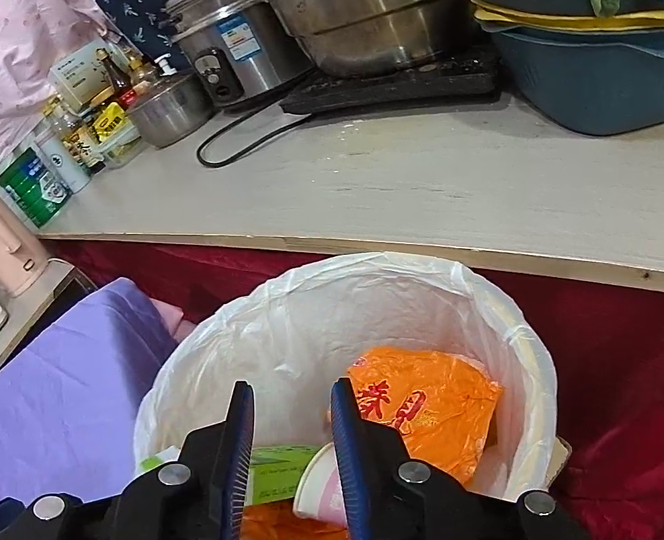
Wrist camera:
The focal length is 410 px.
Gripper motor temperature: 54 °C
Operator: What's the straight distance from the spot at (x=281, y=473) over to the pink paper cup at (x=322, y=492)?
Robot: Approximately 1.3 inches.
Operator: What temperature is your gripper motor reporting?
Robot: My gripper motor is reporting 54 °C.
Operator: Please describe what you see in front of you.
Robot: My gripper is over a bin lined with a white bag that holds an orange wrapper, a paper cup and other rubbish, with a counter of pots, bottles and basins behind it.
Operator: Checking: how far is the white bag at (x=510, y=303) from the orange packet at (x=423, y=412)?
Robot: About 3.7 inches, straight-line.
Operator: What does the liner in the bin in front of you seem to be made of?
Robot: Thin white plastic
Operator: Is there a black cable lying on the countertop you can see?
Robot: Yes, there is
